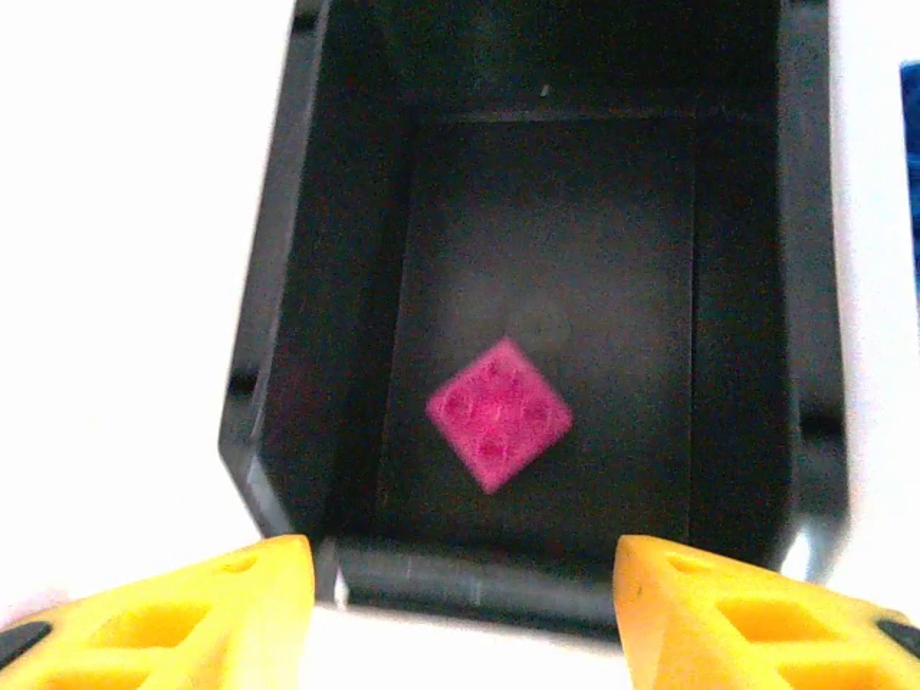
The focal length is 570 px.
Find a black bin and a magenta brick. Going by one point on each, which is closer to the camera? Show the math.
Black bin: at (590, 180), depth ≈ 19.6 cm
Magenta brick: at (499, 416), depth ≈ 16.6 cm
Depths: 16.6 < 19.6
Answer: magenta brick
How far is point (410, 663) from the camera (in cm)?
18.0
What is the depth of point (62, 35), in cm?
26.6
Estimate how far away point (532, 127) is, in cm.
20.4
